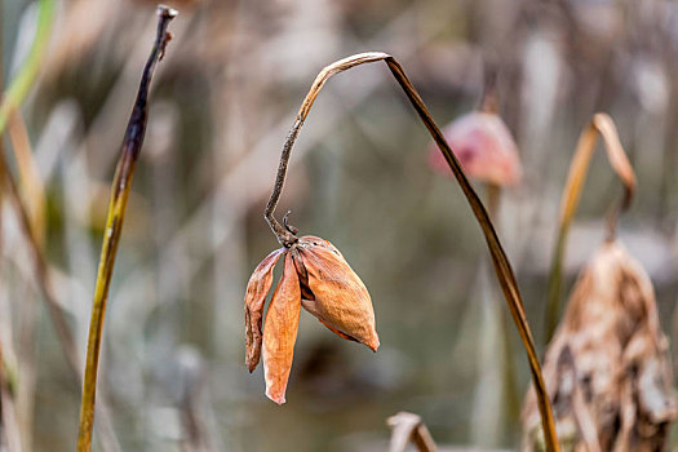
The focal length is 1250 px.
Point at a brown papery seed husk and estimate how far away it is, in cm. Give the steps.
Position in the image: (282, 332)
Opposite edges: (274, 400), (291, 256)
Apparent span = √((291 - 274)² + (400 - 256)²) = 145 px
Actual span ≈ 7.0 cm
Depth = focal length × actual span / apparent span = 1250 × 7.0 / 145 = 60.3 cm
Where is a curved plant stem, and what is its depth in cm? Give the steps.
Position in the image: (575, 196)
Opposite edges: (544, 344), (611, 119)
Apparent span = √((611 - 544)² + (344 - 119)²) = 235 px
Actual span ≈ 14.8 cm
Depth = focal length × actual span / apparent span = 1250 × 14.8 / 235 = 78.7 cm
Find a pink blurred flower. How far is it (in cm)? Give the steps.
Position in the image: (481, 149)
Opposite edges: (443, 133), (522, 171)
Apparent span = √((522 - 443)² + (171 - 133)²) = 88 px
Actual span ≈ 6.4 cm
Depth = focal length × actual span / apparent span = 1250 × 6.4 / 88 = 90.9 cm
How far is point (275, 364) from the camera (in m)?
0.60
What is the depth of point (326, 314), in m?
0.62
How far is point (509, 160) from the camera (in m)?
0.92
